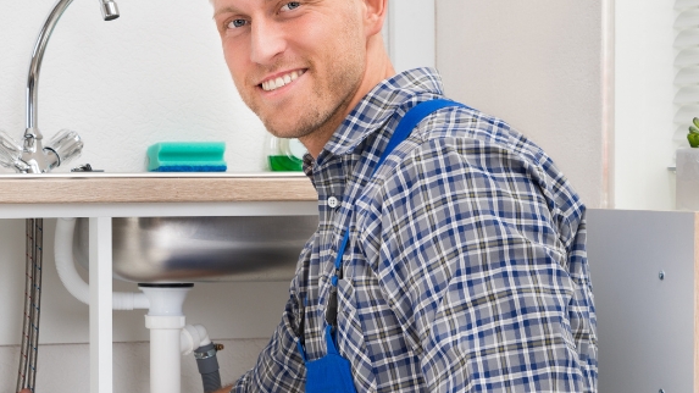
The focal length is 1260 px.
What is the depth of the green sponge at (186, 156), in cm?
212.9
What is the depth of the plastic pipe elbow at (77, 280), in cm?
200.0
